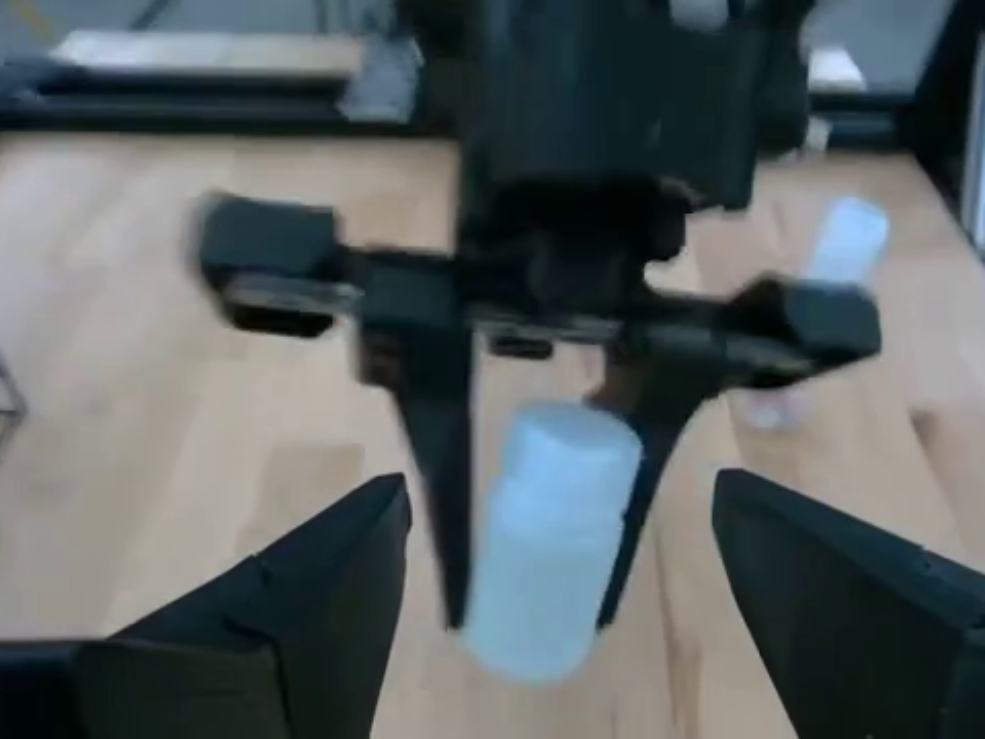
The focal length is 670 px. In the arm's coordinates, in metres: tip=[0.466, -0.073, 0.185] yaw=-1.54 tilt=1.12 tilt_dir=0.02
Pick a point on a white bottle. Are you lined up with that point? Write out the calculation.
White bottle: pixel (544, 532)
Going straight down, the gripper lands at: (539, 640)
Error right in the image ≈ -0.001 m
Error up in the image ≈ 0.015 m
Image right, in the arm's axes = (cos(yaw), sin(yaw)) = (cos(-1.54), sin(-1.54)) = (0.031, -1.000)
Image up, in the arm's axes = (-sin(yaw), cos(yaw)) = (1.000, 0.031)
Move = error right × image right + error up × image up = -0.001 × (0.031, -1.000) + 0.015 × (1.000, 0.031) = (0.015, 0.001) m
New position = tip + move = (0.466, -0.073) + (0.015, 0.001) = (0.481, -0.072) m
Length of the move = √(0.015² + 0.001²) = 0.015 m
Lined up (within 0.02 m)? 0.015 < 0.02, so yes
